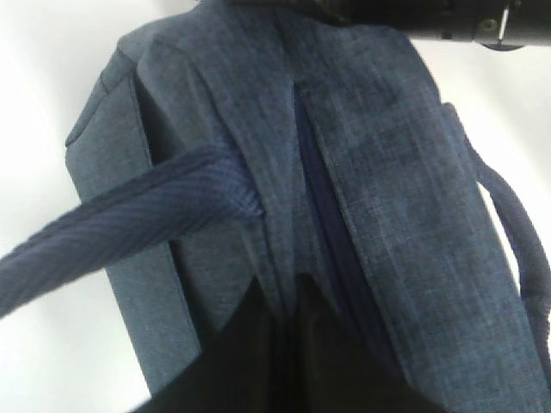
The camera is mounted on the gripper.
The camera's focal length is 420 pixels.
[INFO] camera-to-zipper at <323, 216> distance: 11 centimetres
[INFO] depth reading for the spot at <483, 93>: 37 centimetres
[INFO] Distance (the spot at <446, 365>, the zipper at <323, 216>): 5 centimetres
[INFO] deeper object, the spot at <66, 395> vs the spot at <354, 297>: the spot at <66, 395>
[INFO] the spot at <493, 70> depth estimate: 37 centimetres
[INFO] the spot at <90, 303> vs the spot at <446, 365> farther: the spot at <90, 303>
